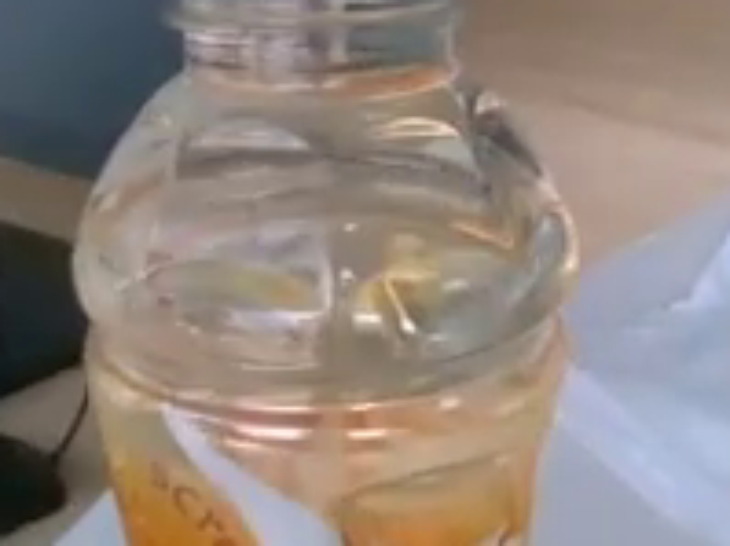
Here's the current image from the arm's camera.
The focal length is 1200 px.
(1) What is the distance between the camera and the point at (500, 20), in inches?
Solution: 22.9
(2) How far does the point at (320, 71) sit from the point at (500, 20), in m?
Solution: 0.452
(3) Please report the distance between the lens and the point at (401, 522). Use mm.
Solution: 153
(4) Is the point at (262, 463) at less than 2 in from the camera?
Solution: No
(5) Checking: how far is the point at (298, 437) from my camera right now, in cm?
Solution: 14.5
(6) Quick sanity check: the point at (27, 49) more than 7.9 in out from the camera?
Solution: Yes
